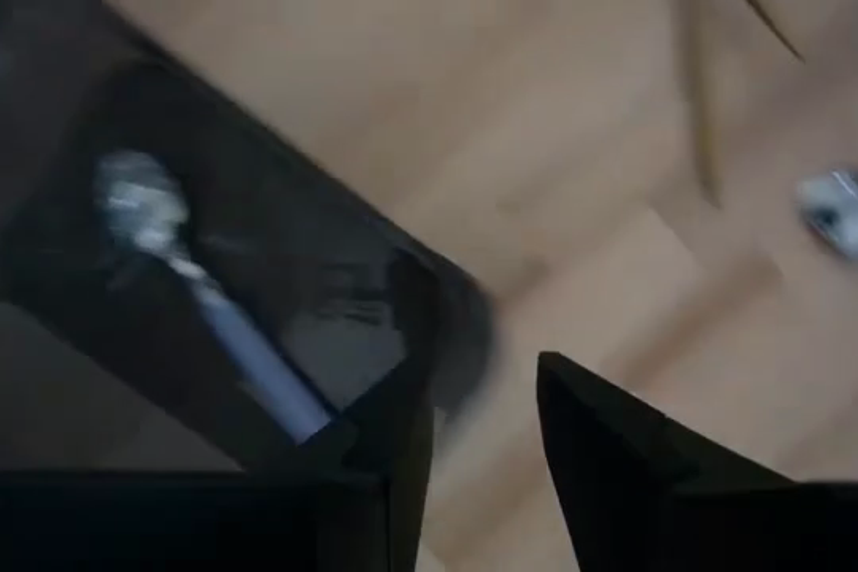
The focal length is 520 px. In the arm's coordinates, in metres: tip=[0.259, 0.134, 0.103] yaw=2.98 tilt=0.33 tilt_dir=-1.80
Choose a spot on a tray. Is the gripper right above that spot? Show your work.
Tray: pixel (334, 294)
Going straight down, the gripper lands at: (467, 329)
Gap right in the image: about -0.056 m
Gap up in the image: about 0.015 m
Image right, in the arm's axes = (cos(yaw), sin(yaw)) = (cos(2.98), sin(2.98)) = (-0.987, 0.161)
Image up, in the arm's axes = (-sin(yaw), cos(yaw)) = (-0.161, -0.987)
Move = gap right * image right + gap up * image up = -0.056 * (-0.987, 0.161) + 0.015 * (-0.161, -0.987) = (0.053, -0.024) m
New position = tip + move = (0.259, 0.134) + (0.053, -0.024) = (0.312, 0.110) m
Distance to move = sqrt(0.053^2 + (-0.024)^2) = 0.058 m
Lined up (within 0.02 m)? 0.058 >= 0.02, so no
